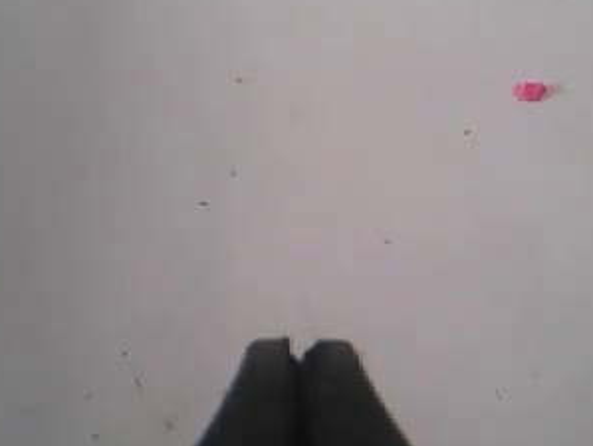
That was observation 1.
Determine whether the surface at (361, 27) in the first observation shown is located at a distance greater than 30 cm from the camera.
yes

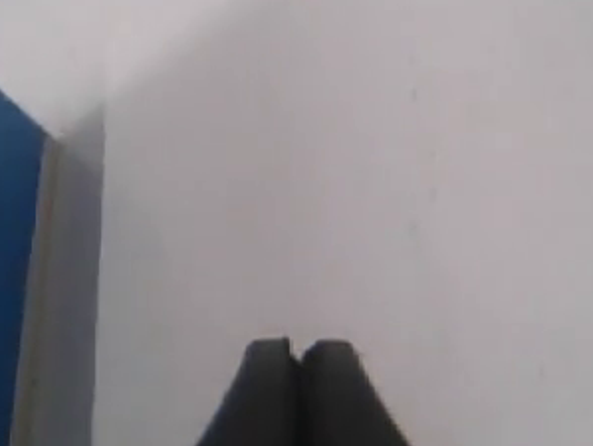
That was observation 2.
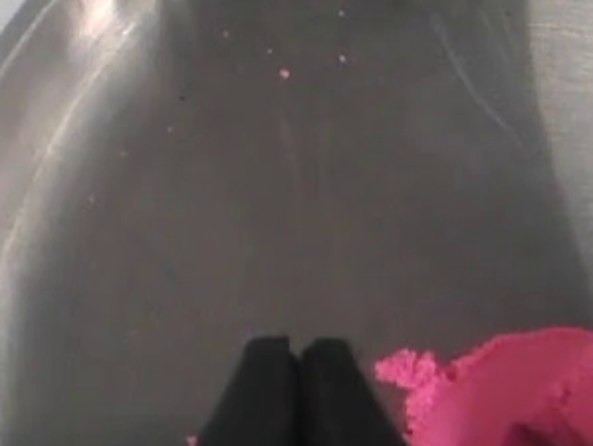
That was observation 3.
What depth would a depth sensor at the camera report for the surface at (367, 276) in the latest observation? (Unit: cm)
17.4 cm

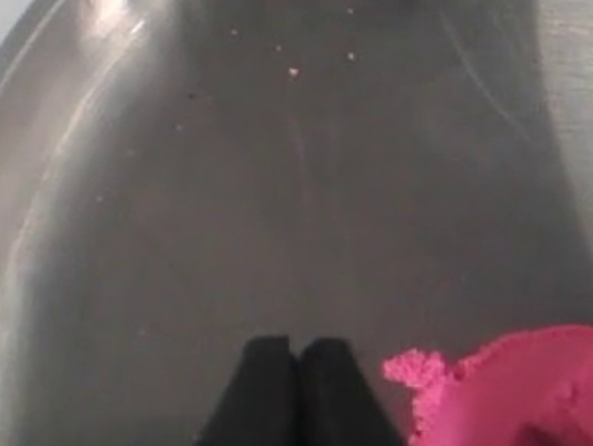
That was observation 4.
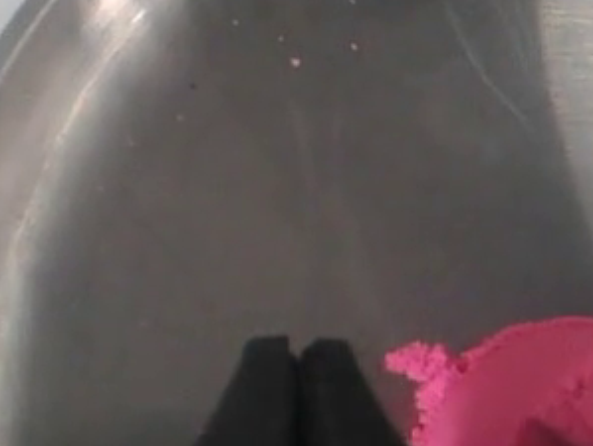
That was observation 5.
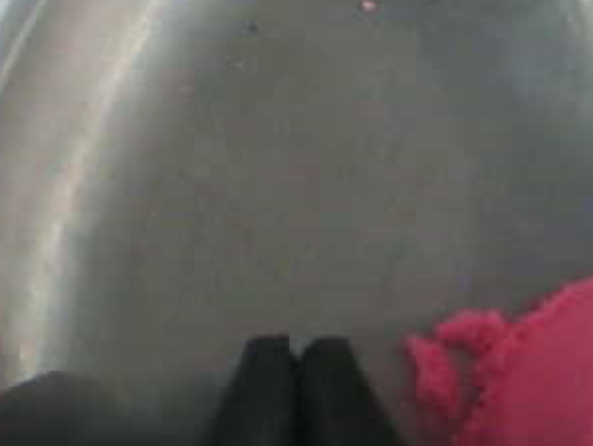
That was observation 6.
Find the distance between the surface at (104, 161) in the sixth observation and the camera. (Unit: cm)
13.6 cm

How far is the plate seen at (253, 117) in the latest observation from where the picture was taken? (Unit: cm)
14.6 cm

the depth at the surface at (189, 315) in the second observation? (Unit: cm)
37.9 cm

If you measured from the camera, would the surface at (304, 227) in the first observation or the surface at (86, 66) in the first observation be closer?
the surface at (304, 227) in the first observation

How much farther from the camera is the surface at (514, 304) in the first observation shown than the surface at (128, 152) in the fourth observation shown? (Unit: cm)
11.0 cm

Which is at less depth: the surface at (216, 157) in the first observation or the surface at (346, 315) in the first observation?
the surface at (346, 315) in the first observation

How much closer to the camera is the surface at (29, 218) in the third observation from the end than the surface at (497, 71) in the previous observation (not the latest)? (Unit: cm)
3.6 cm

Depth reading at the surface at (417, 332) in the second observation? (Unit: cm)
30.7 cm

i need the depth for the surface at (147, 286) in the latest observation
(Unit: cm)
13.5 cm

